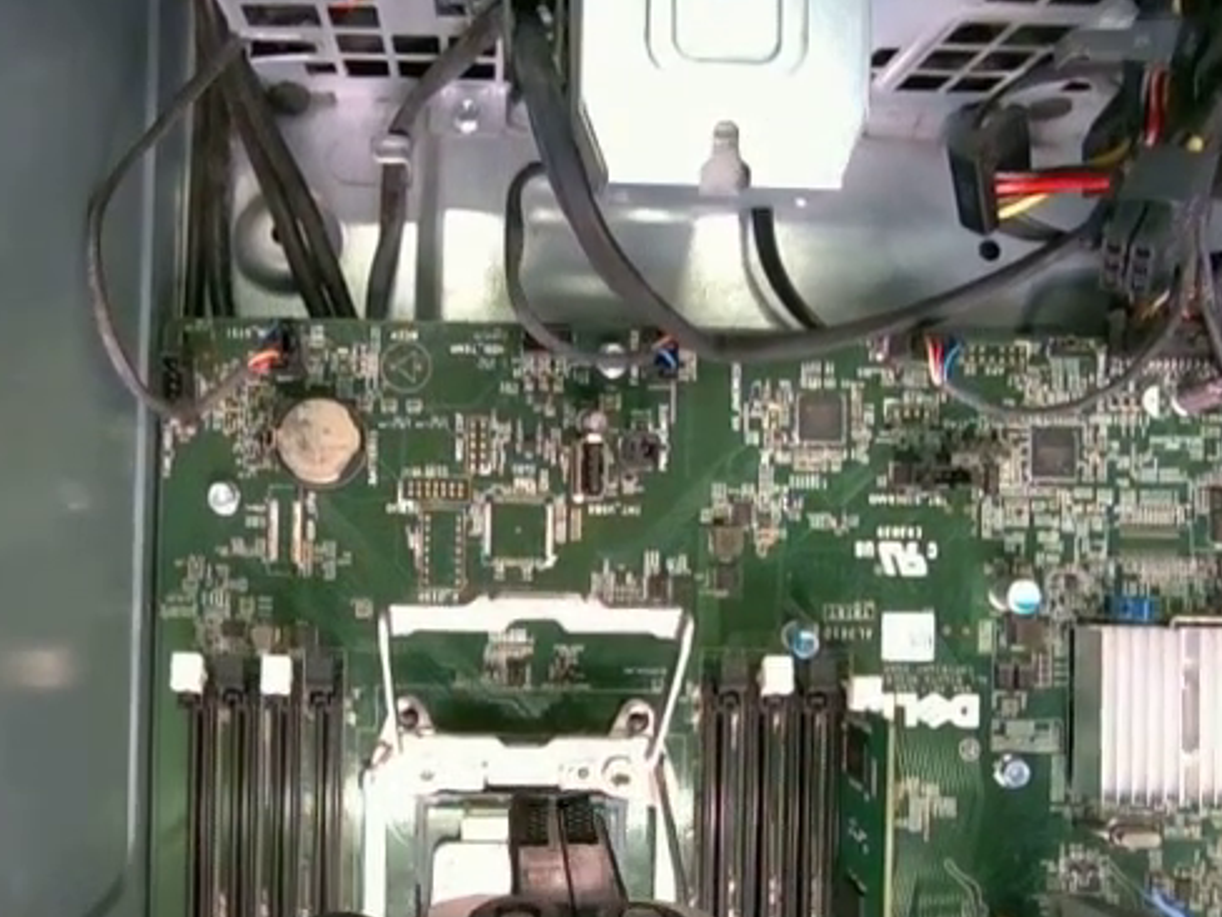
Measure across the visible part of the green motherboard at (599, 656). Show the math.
Physical span: about 23.0 cm
Endpoints: (158, 646), (1079, 667)
Apparent span = sqrt((1079 - 158)^2 + (667 - 646)^2) = 921 px
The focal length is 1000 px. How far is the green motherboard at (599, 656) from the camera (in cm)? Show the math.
Distance from the camera = focal length * physical span / apparent span = 1000 * 23.0 / 921 = 25.0 cm
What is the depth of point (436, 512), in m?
0.247
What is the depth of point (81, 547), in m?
0.209
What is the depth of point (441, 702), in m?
0.246
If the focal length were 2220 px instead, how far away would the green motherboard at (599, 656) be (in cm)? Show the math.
Distance from the camera = focal length * physical span / apparent span = 2220 * 23.0 / 921 = 55.4 cm
